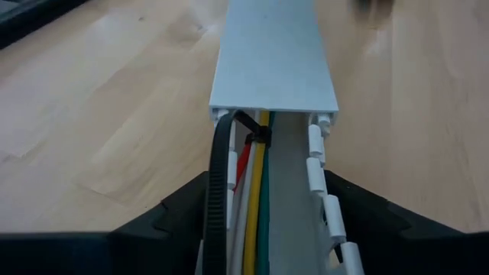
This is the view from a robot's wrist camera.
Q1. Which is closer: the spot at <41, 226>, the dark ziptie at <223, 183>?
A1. That would be the dark ziptie at <223, 183>.

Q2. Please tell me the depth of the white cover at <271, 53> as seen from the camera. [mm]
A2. I'd estimate 116mm.

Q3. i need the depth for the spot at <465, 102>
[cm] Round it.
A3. 18cm, roughly.

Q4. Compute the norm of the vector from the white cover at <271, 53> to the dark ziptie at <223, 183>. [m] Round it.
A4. It comes to 0.07m.

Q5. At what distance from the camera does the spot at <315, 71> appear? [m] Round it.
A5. The depth is 0.11m.

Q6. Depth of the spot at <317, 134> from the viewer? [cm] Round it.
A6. The camera is 9cm from the spot at <317, 134>.

